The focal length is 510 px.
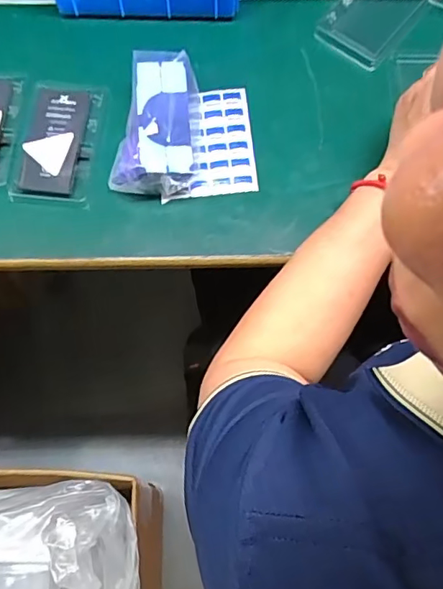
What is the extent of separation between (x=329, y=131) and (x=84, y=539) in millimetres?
441

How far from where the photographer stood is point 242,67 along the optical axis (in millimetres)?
527

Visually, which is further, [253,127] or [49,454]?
[49,454]

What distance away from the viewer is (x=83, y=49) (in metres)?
0.536

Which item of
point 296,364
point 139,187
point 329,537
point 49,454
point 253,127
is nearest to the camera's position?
point 329,537

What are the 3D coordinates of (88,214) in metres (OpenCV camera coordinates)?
(-0.121, -0.072, 0.473)

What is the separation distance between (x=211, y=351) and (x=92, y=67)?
0.691 m

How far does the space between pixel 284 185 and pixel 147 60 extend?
0.561 feet

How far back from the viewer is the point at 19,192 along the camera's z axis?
0.475 meters

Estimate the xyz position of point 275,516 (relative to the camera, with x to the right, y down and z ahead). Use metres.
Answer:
(0.017, 0.070, 0.157)

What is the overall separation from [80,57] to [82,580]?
19.34 inches

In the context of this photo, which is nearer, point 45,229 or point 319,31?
point 45,229

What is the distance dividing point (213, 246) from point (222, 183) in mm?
62

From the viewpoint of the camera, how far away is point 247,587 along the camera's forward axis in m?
0.155

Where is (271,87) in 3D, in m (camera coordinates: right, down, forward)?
(0.049, -0.203, 0.527)

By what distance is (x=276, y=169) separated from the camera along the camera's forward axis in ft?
1.609

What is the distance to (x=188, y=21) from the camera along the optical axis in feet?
1.782

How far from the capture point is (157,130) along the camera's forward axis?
46.5cm

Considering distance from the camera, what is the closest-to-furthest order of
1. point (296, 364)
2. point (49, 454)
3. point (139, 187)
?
point (296, 364), point (139, 187), point (49, 454)

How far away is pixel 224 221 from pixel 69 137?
16.7 centimetres

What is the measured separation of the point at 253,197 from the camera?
481 millimetres

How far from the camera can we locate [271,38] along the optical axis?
1.770 ft
